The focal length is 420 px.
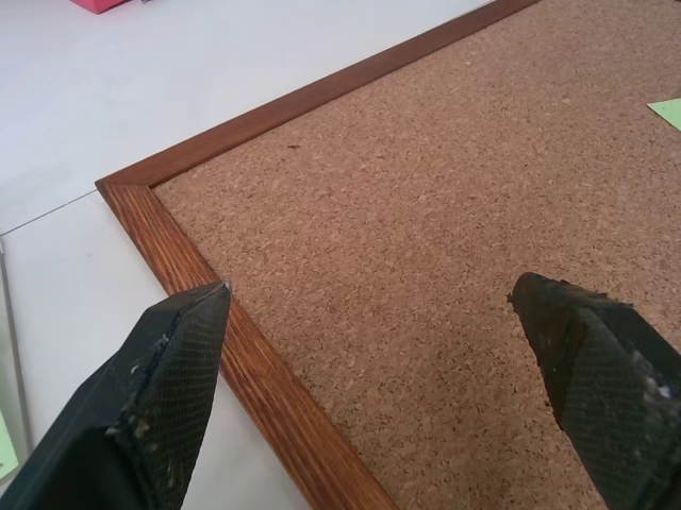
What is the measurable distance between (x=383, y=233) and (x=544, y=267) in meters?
0.061

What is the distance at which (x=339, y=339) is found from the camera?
142mm

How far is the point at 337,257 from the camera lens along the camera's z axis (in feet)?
0.530

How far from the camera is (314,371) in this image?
0.444 ft

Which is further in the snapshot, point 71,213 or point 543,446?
point 71,213

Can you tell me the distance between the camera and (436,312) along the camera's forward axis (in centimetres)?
14.6

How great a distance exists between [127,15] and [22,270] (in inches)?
9.41

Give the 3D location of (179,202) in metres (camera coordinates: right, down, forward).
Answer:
(-0.070, -0.024, 0.181)

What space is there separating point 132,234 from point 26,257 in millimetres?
52

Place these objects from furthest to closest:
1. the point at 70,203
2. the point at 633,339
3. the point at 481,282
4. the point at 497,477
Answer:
the point at 70,203
the point at 481,282
the point at 497,477
the point at 633,339

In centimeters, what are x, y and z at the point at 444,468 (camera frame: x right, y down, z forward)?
(2.9, 6.0, 11.7)

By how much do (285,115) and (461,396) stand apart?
157mm

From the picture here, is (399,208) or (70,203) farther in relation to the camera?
(70,203)

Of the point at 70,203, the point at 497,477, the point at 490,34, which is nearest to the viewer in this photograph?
the point at 497,477

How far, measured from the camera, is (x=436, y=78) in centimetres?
23.2

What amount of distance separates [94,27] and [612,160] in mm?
351

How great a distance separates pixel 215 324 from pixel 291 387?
0.157 ft

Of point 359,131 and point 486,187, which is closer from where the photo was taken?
point 486,187

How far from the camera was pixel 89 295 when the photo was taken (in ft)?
0.541

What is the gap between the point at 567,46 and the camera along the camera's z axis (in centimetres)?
25.0

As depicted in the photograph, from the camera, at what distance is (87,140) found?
22.6 cm

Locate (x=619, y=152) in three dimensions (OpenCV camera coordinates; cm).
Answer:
(12.9, -4.8, 19.2)

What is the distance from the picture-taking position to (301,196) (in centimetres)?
18.1
